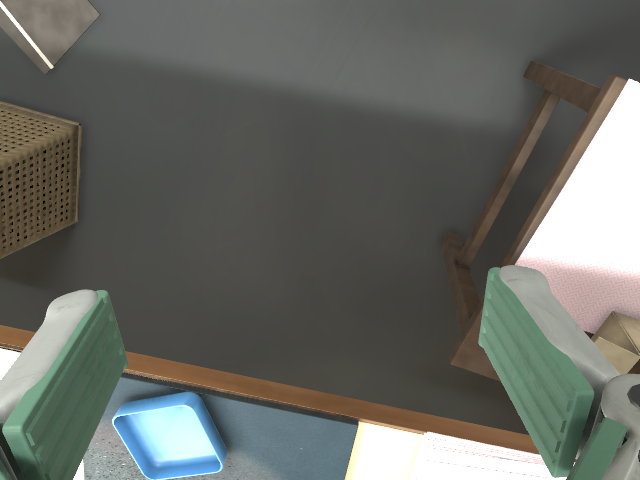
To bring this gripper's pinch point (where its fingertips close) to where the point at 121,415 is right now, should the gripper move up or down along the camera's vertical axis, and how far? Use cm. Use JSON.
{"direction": "down", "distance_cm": 14.8}

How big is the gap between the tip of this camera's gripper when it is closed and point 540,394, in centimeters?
6.0

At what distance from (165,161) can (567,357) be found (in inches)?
47.32

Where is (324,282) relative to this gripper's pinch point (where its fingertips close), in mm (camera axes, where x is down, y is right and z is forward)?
(89, 16, 1163)

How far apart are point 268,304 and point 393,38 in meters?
0.723

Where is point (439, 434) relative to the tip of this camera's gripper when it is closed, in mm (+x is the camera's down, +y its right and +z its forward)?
(166, 119, 348)

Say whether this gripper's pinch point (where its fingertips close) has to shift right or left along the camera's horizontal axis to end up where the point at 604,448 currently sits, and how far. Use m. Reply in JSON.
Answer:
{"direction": "right", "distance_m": 0.050}

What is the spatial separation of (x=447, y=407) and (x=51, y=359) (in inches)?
57.32

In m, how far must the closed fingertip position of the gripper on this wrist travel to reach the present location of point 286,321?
1.248

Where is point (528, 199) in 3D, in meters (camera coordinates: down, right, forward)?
(-0.092, 0.472, 1.143)

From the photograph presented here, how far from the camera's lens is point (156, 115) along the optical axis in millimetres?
1160

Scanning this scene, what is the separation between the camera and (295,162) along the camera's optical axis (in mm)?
1170

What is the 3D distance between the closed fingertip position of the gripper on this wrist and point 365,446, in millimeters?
416

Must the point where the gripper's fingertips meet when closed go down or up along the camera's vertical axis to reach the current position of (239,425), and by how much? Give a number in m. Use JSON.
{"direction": "down", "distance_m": 0.164}

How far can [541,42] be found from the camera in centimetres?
100.4

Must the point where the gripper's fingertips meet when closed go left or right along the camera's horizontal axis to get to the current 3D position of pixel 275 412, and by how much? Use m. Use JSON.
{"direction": "left", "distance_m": 0.038}

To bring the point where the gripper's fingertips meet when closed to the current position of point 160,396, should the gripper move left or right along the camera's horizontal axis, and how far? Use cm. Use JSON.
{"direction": "left", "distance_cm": 15.1}

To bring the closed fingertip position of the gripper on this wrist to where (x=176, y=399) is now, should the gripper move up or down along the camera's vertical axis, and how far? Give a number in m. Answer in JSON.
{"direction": "down", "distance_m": 0.131}

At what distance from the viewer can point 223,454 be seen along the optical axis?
1.645ft

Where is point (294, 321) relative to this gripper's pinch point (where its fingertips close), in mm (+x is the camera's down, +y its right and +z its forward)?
(200, -64, 1226)
